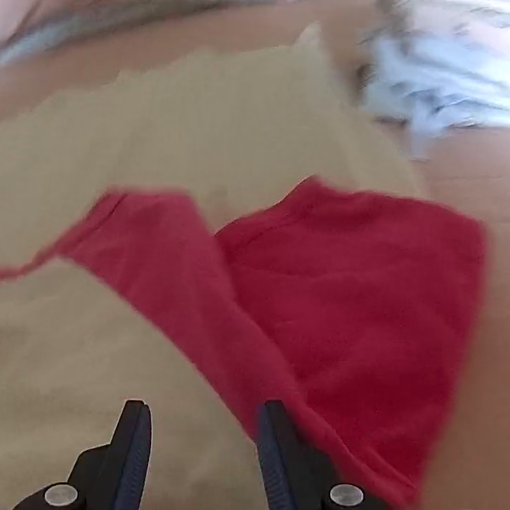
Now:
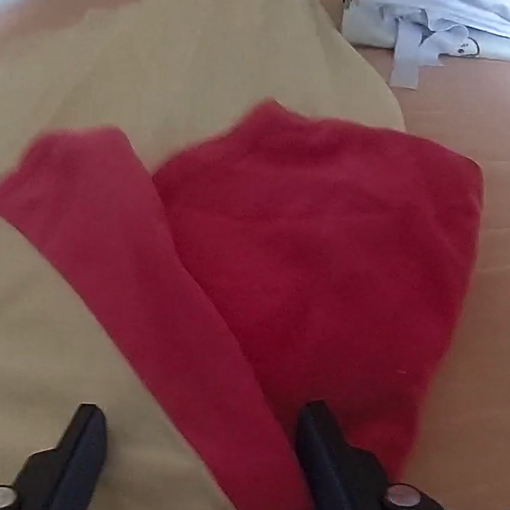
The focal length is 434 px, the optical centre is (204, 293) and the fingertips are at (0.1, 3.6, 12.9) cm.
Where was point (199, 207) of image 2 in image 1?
[256, 265]
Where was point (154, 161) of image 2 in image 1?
[215, 222]
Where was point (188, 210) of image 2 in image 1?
[247, 267]
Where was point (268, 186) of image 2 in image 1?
[315, 247]
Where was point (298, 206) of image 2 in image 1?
[339, 264]
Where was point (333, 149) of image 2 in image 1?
[368, 216]
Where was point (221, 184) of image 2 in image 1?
[275, 245]
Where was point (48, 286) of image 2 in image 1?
[129, 327]
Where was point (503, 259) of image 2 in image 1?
[506, 305]
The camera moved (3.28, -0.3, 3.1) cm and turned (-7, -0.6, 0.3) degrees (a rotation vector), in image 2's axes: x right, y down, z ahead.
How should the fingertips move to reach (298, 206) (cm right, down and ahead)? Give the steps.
Same point in image 1: (339, 264)
Lens distortion: too large to triangulate
Estimated depth ≈ 15.8 cm
Right of the camera ≈ 3.5 cm
Down from the camera ≈ -3.3 cm
From the fingertips = (right, down, depth) − fingertips = (3.5, -3.3, 15.8) − (0.1, 3.6, 12.9) = (3.4, -6.9, 2.9) cm
Between the fingers? no
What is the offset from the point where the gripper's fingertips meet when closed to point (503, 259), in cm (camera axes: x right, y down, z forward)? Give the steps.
Same point in image 1: (506, 305)
Lens distortion: too large to triangulate
Estimated depth ≈ 14.5 cm
Right of the camera ≈ 12.1 cm
Down from the camera ≈ -1.4 cm
From the fingertips = (right, down, depth) − fingertips = (12.1, -1.4, 14.5) − (0.1, 3.6, 12.9) = (12.0, -5.0, 1.6) cm
Between the fingers? no
